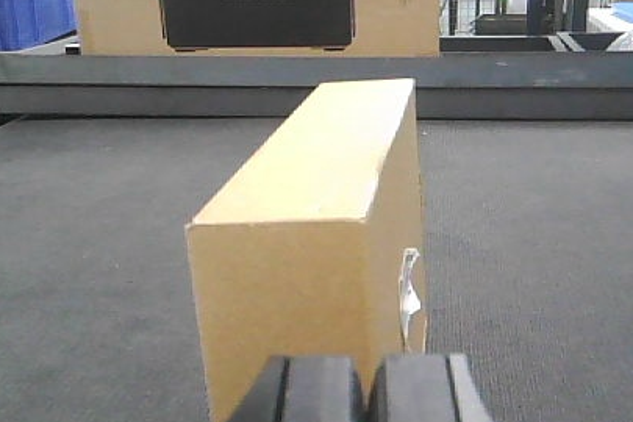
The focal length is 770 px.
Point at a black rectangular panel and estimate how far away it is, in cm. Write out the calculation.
Position in the image: (258, 19)
Edges: (163, 18), (354, 16)
Apparent size = √((354 − 163)² + (18 − 16)²) = 191 px
True size ≈ 24.0 cm
Distance from the camera = focal length × true size ÷ apparent size = 770 × 24.0 ÷ 191 = 96.8 cm
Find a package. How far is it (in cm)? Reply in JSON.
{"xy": [316, 238], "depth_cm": 20.3}
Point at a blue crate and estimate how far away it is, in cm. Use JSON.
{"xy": [3, 2], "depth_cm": 159.0}
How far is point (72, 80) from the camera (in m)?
0.990
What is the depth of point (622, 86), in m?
0.924
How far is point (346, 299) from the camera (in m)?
0.207
